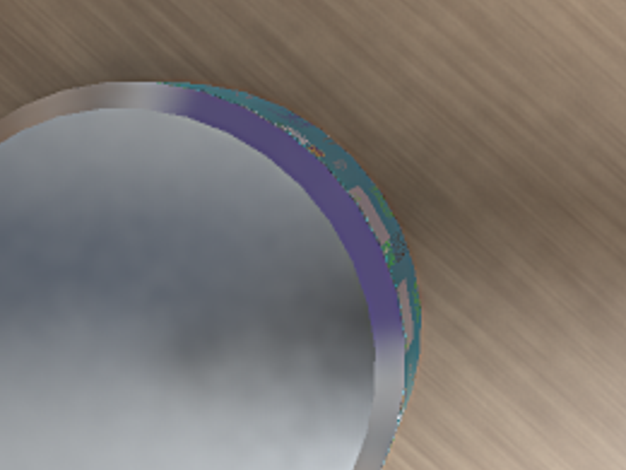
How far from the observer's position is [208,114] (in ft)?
0.53

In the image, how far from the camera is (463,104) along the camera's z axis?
18.6 cm

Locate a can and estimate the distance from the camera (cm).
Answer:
[155, 338], 16.5 cm

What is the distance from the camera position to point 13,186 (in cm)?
16.6

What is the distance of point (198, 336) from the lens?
0.16 metres

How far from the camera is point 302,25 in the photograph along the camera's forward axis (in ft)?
0.62

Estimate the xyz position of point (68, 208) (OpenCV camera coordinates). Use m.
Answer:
(-0.037, -0.004, 0.165)

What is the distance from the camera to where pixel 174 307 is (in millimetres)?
164

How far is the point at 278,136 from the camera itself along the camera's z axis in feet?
0.53

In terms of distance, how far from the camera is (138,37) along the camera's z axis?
19.6 centimetres
